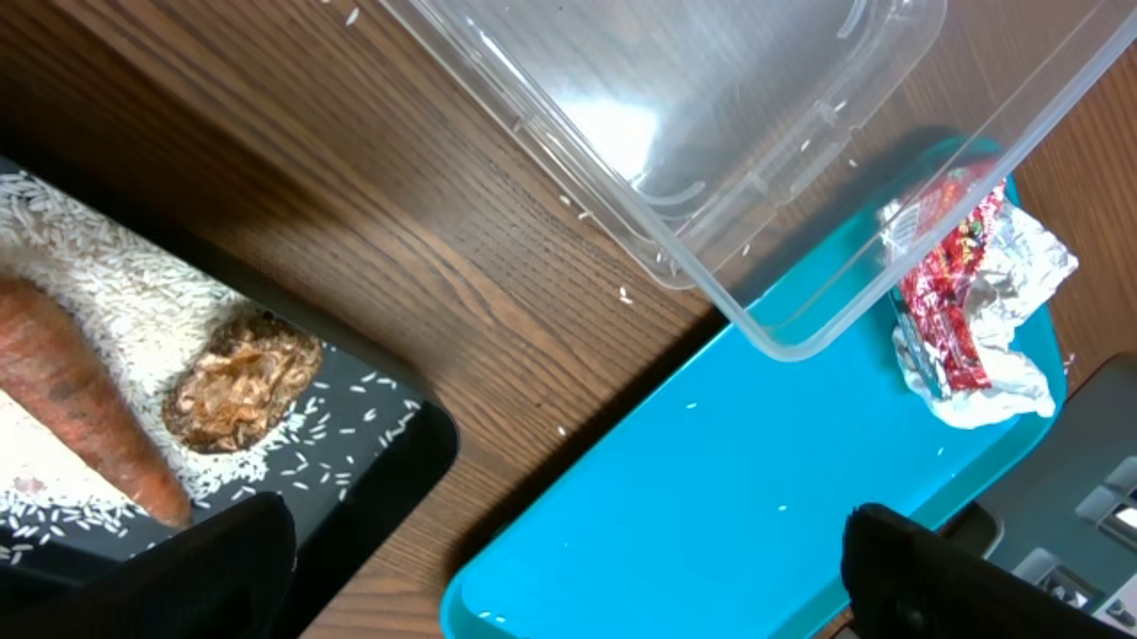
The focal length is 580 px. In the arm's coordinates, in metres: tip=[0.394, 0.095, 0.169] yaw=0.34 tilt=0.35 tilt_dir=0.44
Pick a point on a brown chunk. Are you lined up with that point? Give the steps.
Brown chunk: at (254, 370)
Going straight down, the gripper lands at: (430, 241)
Offset right in the image ≈ -0.072 m
Offset up in the image ≈ -0.037 m
Image right, in the arm's axes = (cos(yaw), sin(yaw)) = (cos(0.34), sin(0.34)) = (0.943, 0.333)
Image up, in the arm's axes = (-sin(yaw), cos(yaw)) = (-0.333, 0.943)
Move = offset right × image right + offset up × image up = -0.072 × (0.943, 0.333) + (-0.037) × (-0.333, 0.943) = (-0.056, -0.059) m
Target = tip + move = (0.394, 0.095) + (-0.056, -0.059) = (0.338, 0.036) m
Distance to move = √((-0.056)² + (-0.059)²) = 0.081 m
Lined up (within 0.02 m)? 0.081 ≥ 0.02, so no
